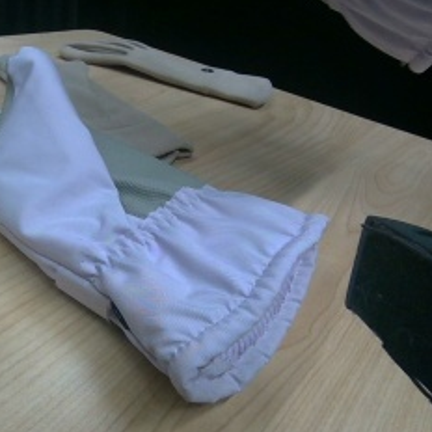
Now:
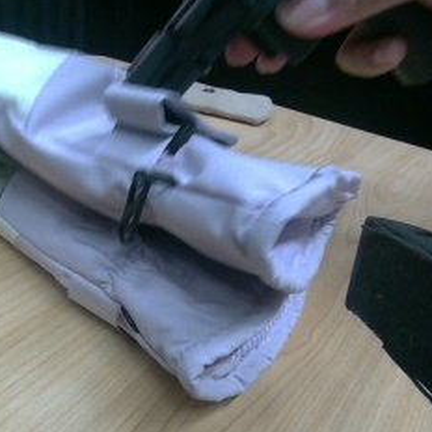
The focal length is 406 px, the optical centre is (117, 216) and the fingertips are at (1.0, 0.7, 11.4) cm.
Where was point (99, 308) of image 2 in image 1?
[88, 300]
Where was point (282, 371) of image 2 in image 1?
[281, 365]
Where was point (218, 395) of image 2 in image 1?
[213, 397]
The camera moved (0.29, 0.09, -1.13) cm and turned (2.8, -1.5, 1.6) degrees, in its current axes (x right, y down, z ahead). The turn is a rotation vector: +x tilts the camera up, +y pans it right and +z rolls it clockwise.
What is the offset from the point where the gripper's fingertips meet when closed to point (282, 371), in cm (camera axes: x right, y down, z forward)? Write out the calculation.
Match in image 1: (281, 365)
Lens distortion: small
With the camera's turn undone = (281, 365) rotated by (-2.8, 1.5, -1.6) degrees = (301, 385)
Shift in x = 301 - 282 = 19 px
Pixels from centre = 301 - 117 = 184 px
Depth = (focal length * move right - pixels from centre * move ahead) / shift = (406 * 0.29 - 184 * (-1.13)) / 19 = (117.74 - (-207.92)) / 19 = 325.66 / 19 = 17.1 cm
Right of the camera = (x - centre x) * depth / focal length = (282 - 117) * 17.1 / 406 = 6.9 cm
Down from the camera = (y - centre y) * depth / focal length = (371 - 216) * 17.1 / 406 = 6.5 cm
Offset = (right, down, depth) - fingertips = (6.9, 6.5, 17.1) - (1.0, 0.7, 11.4) = (5.9, 5.8, 5.7) cm
Between the fingers? no
